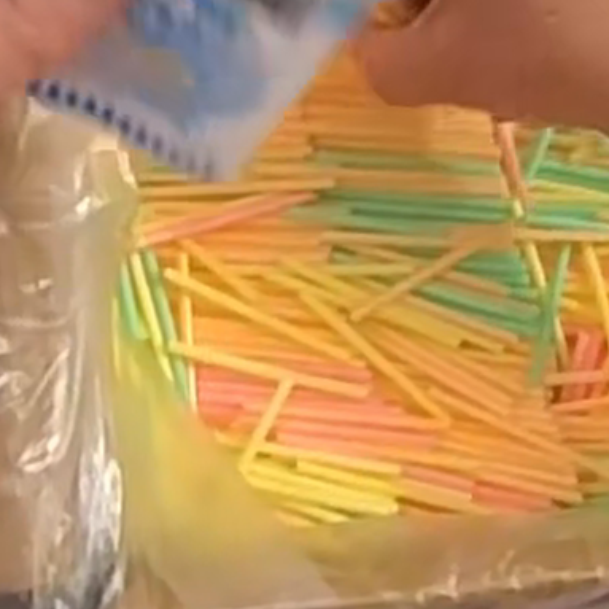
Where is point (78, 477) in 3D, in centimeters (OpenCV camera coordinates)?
(-5.6, 4.4, 32.7)

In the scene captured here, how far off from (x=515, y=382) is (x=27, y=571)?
157mm

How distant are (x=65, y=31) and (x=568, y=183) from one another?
21.3 cm

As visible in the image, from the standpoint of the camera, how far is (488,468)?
15.05 inches

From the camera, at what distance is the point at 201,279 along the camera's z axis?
1.301ft

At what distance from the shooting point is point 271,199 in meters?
0.405

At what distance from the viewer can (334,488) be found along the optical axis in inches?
14.96

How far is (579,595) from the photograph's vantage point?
1.047 feet

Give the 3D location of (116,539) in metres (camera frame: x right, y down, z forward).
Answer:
(-0.047, 0.060, 0.327)

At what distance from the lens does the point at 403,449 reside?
1.263 feet

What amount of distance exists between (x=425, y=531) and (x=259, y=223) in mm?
124

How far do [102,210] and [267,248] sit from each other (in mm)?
81

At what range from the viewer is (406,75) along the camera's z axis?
0.363 meters

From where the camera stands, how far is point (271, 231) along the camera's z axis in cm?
40.8

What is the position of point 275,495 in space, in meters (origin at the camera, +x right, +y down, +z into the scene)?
(-0.008, 0.056, 0.378)

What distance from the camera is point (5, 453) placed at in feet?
1.006

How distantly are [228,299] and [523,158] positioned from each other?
4.38 inches

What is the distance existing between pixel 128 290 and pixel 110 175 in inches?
2.48
